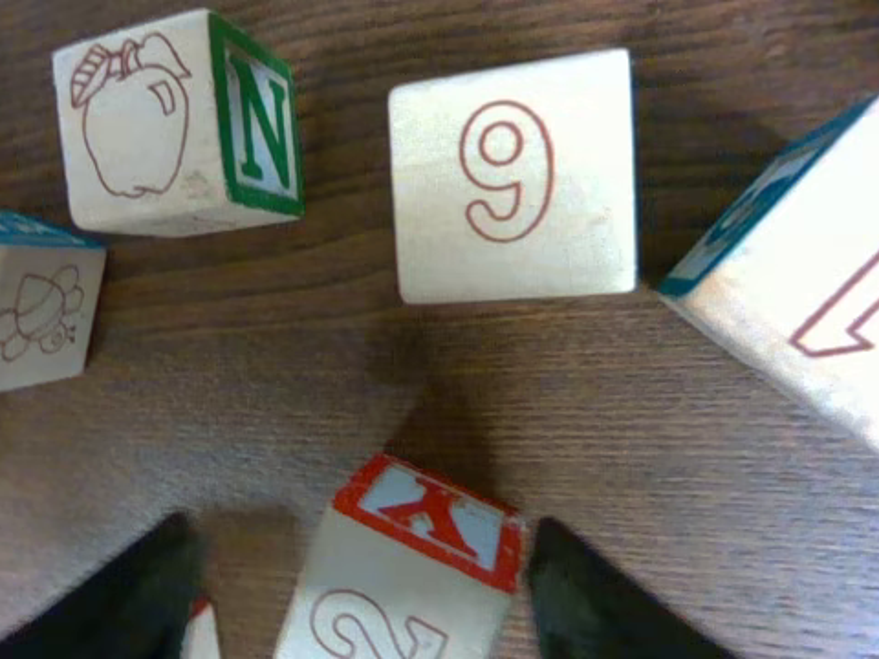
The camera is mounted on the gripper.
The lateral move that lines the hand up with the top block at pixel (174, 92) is 0.029 m left.
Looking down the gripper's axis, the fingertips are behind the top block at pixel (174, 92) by 0.028 m.
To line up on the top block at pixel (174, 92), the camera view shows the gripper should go up.
